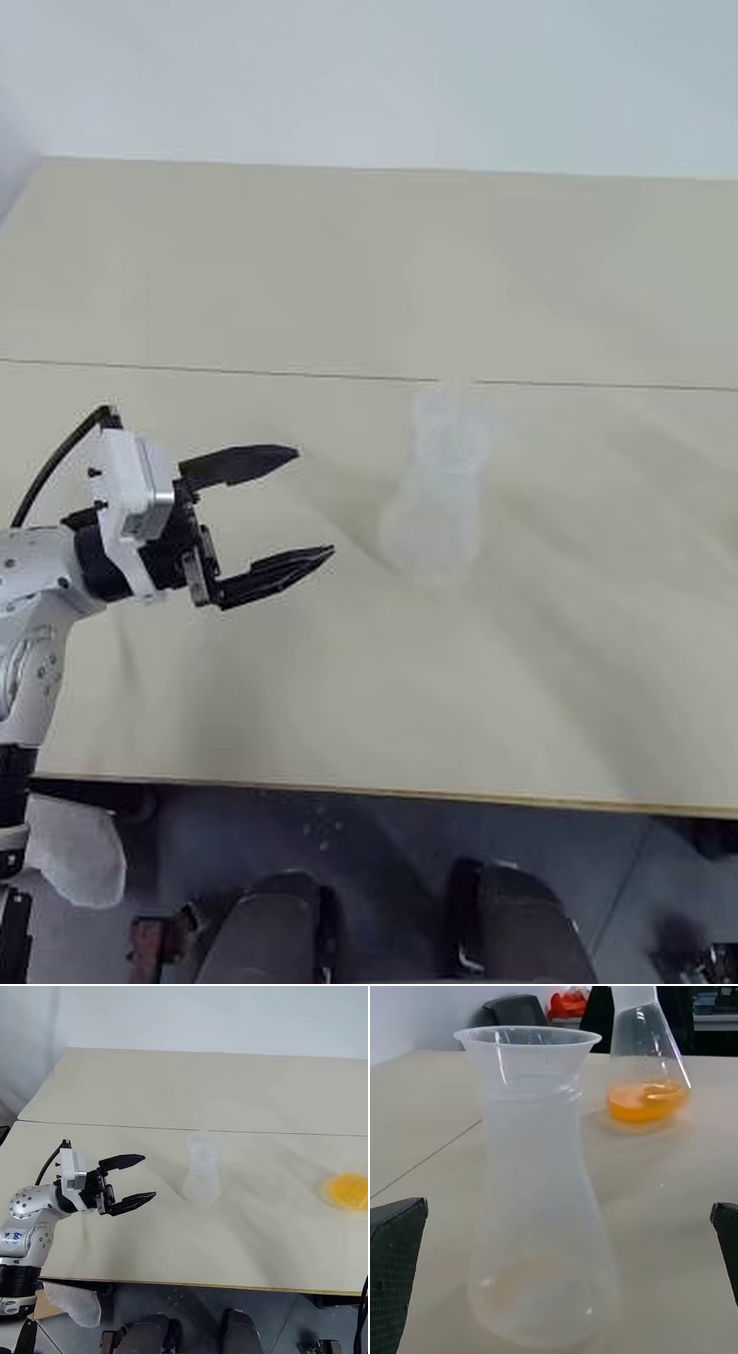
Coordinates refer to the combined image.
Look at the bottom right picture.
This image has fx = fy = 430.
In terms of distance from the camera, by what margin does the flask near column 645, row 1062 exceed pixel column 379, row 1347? around 36.7 centimetres
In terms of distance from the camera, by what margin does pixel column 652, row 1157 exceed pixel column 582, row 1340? around 18.9 centimetres
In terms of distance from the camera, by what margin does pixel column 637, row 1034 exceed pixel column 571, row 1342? around 21.1 centimetres
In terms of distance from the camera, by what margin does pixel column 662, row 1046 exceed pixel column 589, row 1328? around 20.5 centimetres
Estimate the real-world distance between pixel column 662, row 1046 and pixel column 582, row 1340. around 31.4 centimetres
